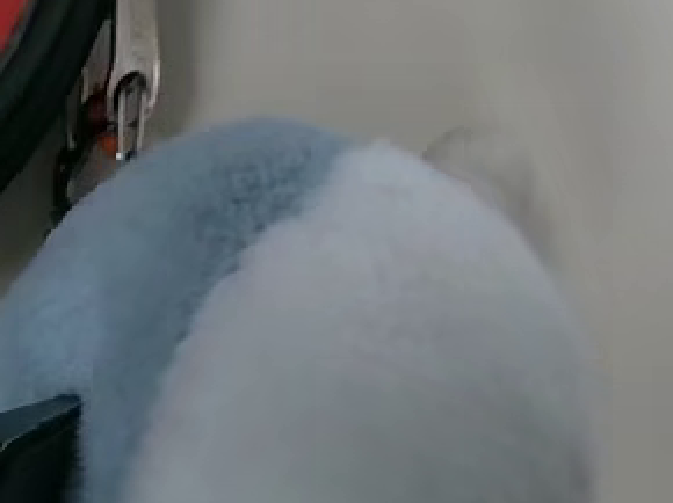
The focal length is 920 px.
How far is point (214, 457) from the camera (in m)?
0.083
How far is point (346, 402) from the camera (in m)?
0.084
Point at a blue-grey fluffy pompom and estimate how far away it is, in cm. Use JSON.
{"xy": [316, 487], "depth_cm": 8.1}
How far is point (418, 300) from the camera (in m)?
0.088
